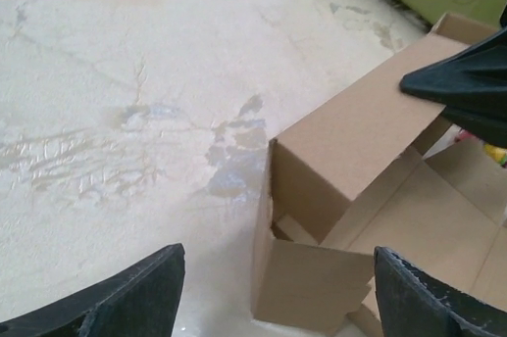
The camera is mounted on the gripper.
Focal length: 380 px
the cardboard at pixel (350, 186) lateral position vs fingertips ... right by 3.2 centimeters
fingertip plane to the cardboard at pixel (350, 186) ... 3.9 centimeters
